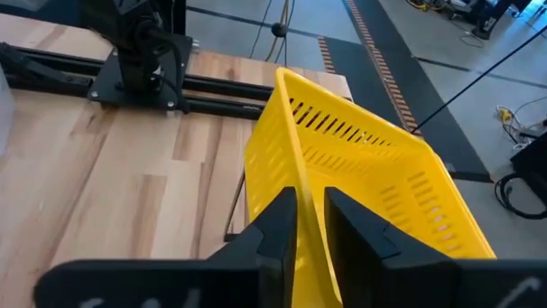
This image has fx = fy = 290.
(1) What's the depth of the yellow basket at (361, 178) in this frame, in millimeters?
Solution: about 255 mm
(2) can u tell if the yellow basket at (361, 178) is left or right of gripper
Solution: right
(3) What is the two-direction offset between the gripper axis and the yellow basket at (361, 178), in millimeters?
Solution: right 55 mm, down 59 mm
